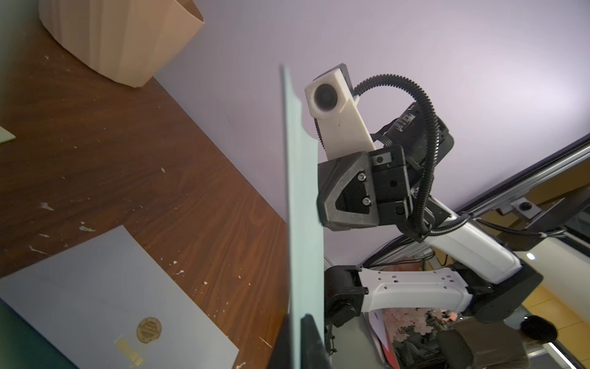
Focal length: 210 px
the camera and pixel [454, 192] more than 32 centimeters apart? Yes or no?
Yes.
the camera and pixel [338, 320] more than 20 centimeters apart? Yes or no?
Yes.
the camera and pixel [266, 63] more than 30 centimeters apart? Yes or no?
Yes.
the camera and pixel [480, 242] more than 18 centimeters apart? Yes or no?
Yes.
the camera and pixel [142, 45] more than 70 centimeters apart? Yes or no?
No.
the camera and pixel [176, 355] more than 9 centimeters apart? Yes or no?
Yes.
